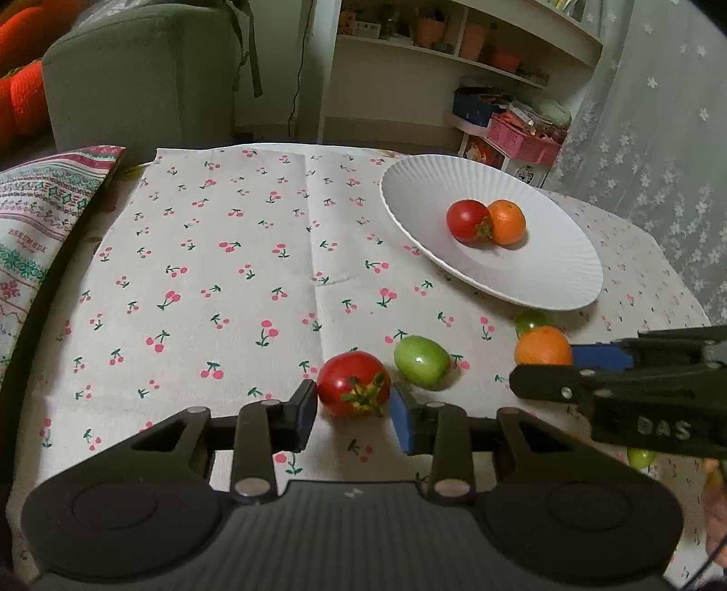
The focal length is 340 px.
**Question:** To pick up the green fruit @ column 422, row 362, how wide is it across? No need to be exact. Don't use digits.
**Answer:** Three centimetres.

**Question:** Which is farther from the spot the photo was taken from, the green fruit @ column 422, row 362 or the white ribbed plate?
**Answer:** The white ribbed plate.

